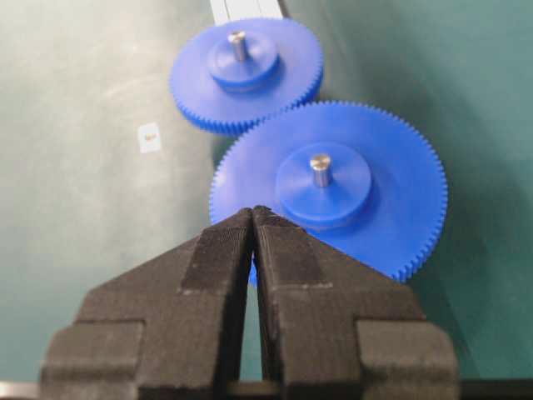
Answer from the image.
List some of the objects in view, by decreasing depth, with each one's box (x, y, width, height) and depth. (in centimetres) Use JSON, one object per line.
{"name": "blue plastic gear", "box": [170, 18, 153, 118], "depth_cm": 39.8}
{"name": "metal shaft", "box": [228, 31, 21, 31], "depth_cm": 38.0}
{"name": "blue plastic gear", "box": [210, 102, 237, 180], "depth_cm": 32.3}
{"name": "metal shaft", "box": [310, 153, 21, 35], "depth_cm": 31.1}

